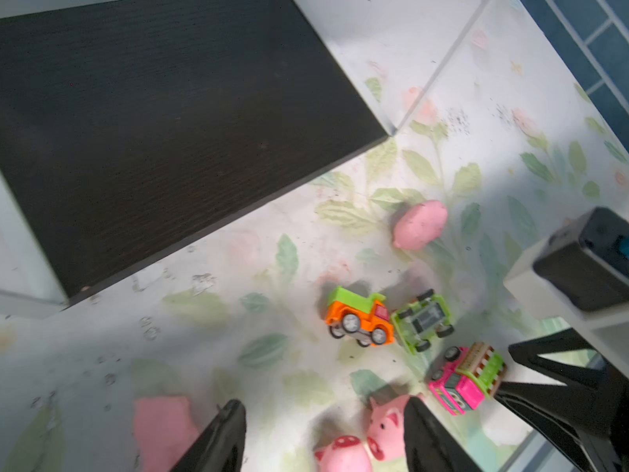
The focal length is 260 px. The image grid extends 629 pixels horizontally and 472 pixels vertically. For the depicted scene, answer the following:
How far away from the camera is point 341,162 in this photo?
23.9 centimetres

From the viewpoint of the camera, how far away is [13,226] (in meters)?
0.16

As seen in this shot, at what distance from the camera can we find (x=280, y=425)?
168 millimetres

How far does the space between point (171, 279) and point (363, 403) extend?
0.16 metres

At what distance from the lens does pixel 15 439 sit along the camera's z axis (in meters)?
0.14

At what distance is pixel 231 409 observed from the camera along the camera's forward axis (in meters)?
0.09

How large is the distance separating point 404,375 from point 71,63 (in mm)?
323

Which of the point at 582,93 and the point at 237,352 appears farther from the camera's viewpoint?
the point at 582,93

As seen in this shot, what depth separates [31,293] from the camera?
16.0 centimetres

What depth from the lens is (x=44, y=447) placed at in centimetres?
14.0

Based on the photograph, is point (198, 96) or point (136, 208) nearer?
point (136, 208)

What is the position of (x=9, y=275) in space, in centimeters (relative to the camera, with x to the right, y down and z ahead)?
(-17.9, 2.2, 16.0)

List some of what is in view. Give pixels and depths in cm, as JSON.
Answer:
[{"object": "green truck", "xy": [423, 323], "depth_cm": 17.9}, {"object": "upright orange truck", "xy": [359, 319], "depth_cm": 17.3}]

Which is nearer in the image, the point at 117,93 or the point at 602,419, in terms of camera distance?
the point at 602,419

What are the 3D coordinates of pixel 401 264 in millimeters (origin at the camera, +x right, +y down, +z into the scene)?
(76, 25, 228)

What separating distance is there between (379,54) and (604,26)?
39.3 cm

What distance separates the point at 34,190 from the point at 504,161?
1.370 ft

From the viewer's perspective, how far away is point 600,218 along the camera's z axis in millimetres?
112
